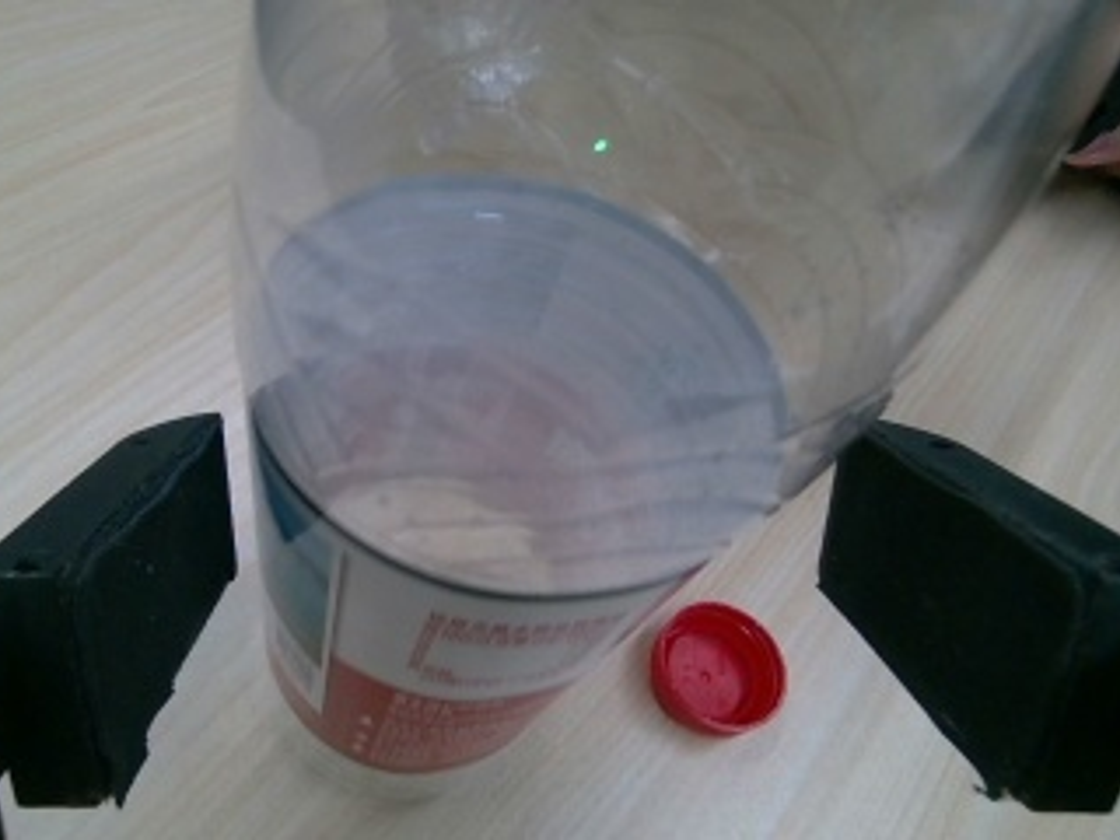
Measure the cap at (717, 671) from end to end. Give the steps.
Actual size: about 3.4 cm
Edge pixels: (672, 717), (761, 628)
Size in the image = sqrt((761 - 672)^2 + (717 - 628)^2) = 126 px
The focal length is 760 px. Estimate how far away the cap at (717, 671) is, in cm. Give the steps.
Distance = focal length * actual size / size in the image = 760 * 3.4 / 126 = 20.5 cm
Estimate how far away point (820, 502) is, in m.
0.24
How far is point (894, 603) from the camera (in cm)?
8.7
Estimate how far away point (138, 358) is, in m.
0.24
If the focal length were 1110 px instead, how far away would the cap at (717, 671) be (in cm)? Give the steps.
Distance = focal length * actual size / size in the image = 1110 * 3.4 / 126 = 30.0 cm
